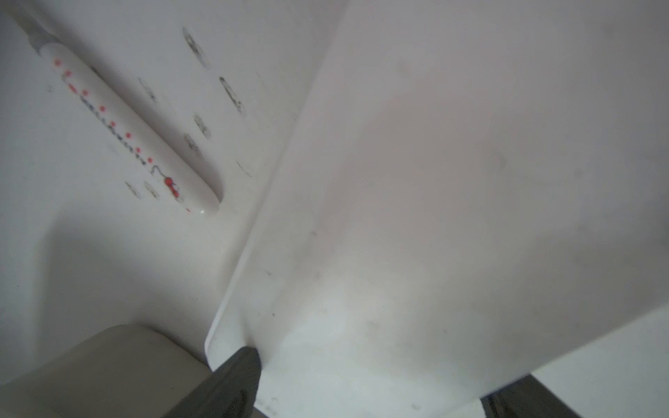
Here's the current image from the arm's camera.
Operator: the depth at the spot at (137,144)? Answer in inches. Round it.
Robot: 4
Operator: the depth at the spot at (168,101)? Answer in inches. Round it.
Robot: 4
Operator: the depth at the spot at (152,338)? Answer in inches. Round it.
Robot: 6
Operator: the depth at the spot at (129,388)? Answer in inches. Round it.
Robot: 5
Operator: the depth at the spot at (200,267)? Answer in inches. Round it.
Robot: 5
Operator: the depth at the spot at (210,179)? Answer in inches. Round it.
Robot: 4
